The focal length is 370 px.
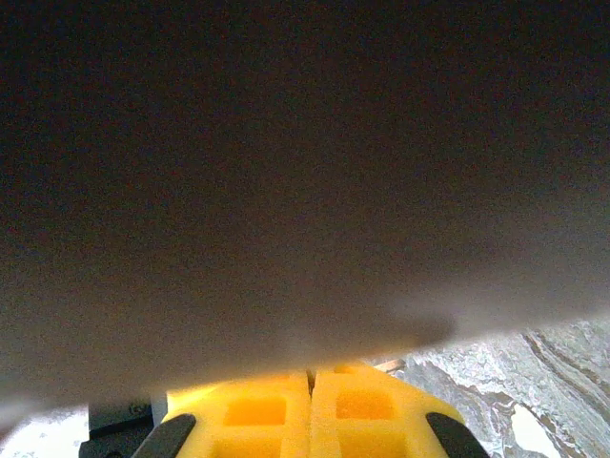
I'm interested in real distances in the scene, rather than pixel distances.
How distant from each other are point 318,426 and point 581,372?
8.7 cm

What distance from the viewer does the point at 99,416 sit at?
0.457 feet

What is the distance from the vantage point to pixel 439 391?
0.189 m

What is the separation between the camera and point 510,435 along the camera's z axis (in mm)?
141

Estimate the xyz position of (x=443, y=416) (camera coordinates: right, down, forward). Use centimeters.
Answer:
(2.3, 3.1, 6.2)

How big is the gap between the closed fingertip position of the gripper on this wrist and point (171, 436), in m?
0.042

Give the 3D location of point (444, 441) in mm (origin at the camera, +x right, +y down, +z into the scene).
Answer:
(21, 32, 55)

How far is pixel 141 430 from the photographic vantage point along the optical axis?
14.2 cm

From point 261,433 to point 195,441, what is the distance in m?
0.010

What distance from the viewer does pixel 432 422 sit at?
0.060 meters

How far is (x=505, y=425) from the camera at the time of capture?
5.59 inches

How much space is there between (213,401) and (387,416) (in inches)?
1.27

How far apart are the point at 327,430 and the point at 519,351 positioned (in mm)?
97

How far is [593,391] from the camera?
10.1 centimetres

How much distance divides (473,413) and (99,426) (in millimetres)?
153

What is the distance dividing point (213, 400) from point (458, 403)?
0.145 meters

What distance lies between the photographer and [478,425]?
0.161 metres

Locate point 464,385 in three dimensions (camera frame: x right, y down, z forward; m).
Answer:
(0.070, 0.069, 0.164)

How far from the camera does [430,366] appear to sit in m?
0.193
